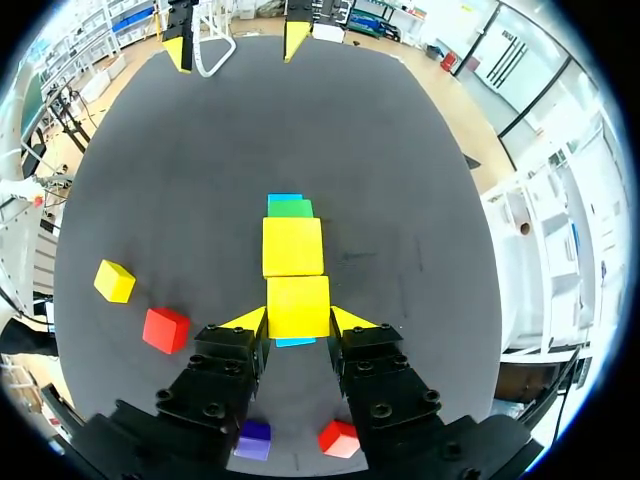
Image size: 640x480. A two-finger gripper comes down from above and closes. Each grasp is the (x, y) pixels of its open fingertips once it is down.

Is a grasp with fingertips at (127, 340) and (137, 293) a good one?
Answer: No

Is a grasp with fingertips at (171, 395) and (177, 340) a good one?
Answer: No

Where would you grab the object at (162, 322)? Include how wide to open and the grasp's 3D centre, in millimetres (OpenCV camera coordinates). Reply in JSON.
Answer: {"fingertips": [[164, 364], [176, 289]], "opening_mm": 76, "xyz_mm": [-122, 84, 144]}

